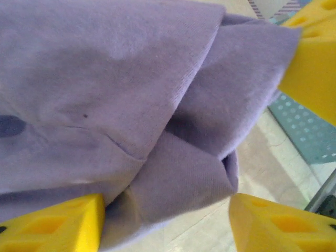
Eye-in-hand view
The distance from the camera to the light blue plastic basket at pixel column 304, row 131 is 15 inches.
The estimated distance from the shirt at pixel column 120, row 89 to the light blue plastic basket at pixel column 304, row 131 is 16 inches.
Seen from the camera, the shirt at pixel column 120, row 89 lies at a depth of 3 inches.
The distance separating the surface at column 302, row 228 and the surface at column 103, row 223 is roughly 3 inches.
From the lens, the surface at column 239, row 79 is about 3 inches away.
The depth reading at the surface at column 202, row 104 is 3 inches.
